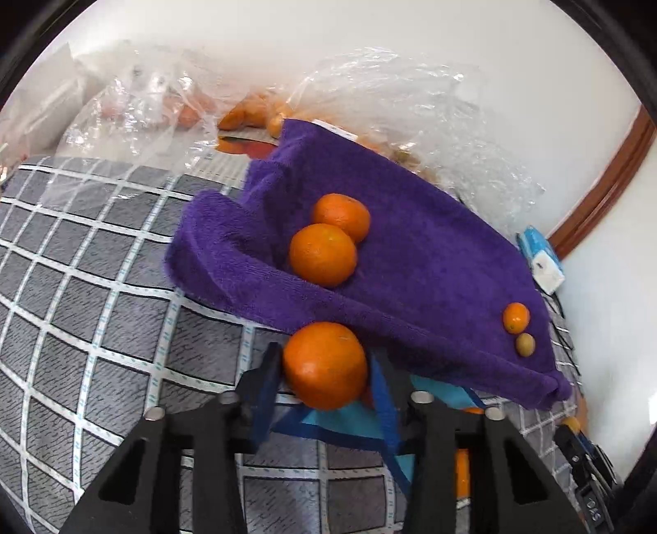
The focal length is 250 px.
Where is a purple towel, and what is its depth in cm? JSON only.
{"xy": [432, 284], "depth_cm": 20.4}
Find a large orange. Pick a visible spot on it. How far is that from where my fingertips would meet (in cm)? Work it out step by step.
Where the fingertips would meet: pixel (323, 351), depth ≈ 13.1 cm
Large orange: pixel (325, 362), depth ≈ 9.8 cm
Forward = object depth − fingertip depth = 9.8 − 13.1 = -3.3 cm
Right of the fingertips ≈ 0.1 cm
Down from the fingertips ≈ -0.4 cm
Straight-line distance = √(forward² + right² + down²) = √((-3.3)² + 0.1² + (-0.4)²) = 3.3 cm
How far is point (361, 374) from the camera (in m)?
0.10
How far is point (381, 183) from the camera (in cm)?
25.3
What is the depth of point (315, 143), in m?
0.21
